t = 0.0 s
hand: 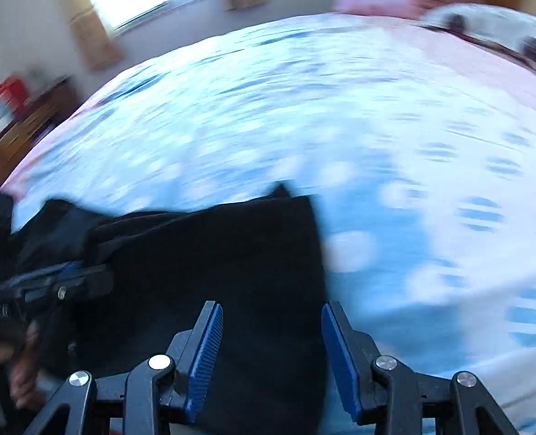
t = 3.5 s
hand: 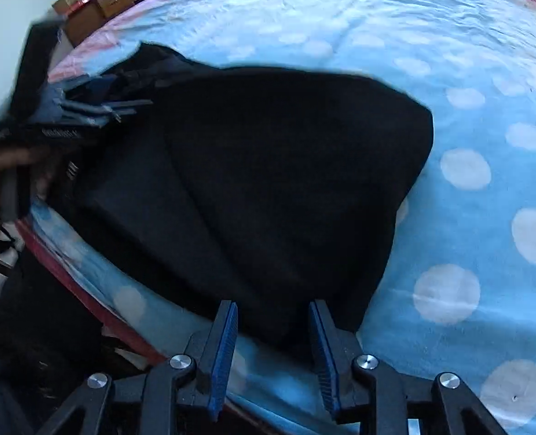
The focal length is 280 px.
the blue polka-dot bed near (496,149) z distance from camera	12.4 centimeters
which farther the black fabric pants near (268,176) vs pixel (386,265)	the black fabric pants near (268,176)
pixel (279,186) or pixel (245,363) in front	pixel (245,363)
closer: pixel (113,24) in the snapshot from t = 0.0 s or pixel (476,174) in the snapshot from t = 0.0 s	pixel (476,174) in the snapshot from t = 0.0 s
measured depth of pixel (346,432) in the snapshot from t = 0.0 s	10.0 centimeters
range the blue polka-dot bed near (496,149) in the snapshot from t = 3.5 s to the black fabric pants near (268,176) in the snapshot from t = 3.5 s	13.9 centimeters
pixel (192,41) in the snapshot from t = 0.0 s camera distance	194.8 centimeters
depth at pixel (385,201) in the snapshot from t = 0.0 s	18.2 centimeters
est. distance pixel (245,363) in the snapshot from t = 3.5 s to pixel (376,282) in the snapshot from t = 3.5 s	7.0 centimeters
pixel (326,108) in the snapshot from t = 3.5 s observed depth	14.4 centimeters
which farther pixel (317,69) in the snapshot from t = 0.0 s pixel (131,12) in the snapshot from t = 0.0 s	pixel (131,12) in the snapshot from t = 0.0 s
